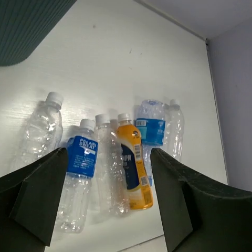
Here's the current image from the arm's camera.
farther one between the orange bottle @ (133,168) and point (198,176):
the orange bottle @ (133,168)
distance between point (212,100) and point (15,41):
76.1 cm
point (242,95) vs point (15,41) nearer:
point (15,41)
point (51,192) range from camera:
11.3 cm
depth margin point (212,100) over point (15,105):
48.5 cm
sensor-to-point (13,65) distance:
37.7 cm
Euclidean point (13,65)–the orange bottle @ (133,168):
31.6 cm
